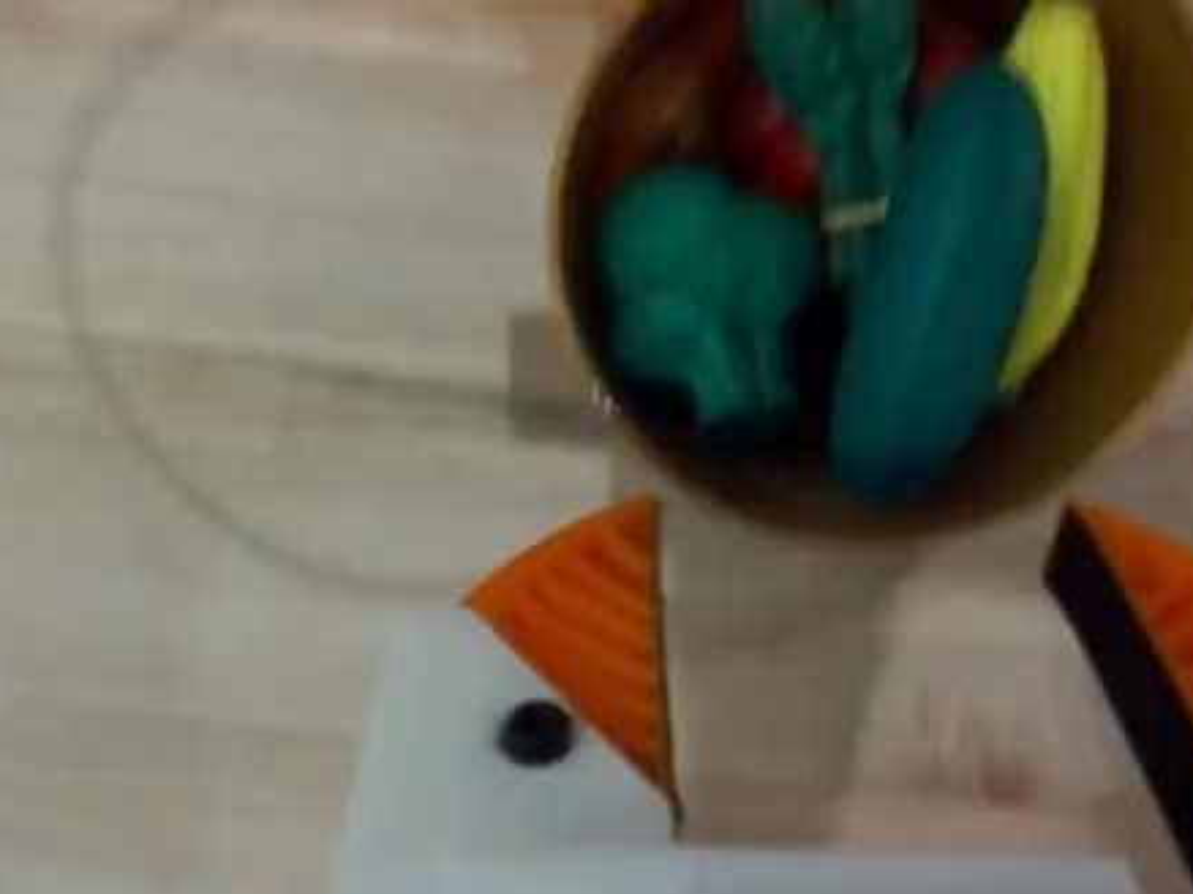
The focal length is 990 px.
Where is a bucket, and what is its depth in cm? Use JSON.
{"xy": [1169, 303], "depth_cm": 21.2}
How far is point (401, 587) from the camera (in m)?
0.335
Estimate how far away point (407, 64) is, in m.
0.280
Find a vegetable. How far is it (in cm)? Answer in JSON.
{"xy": [943, 273], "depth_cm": 18.4}
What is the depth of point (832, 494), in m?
0.244
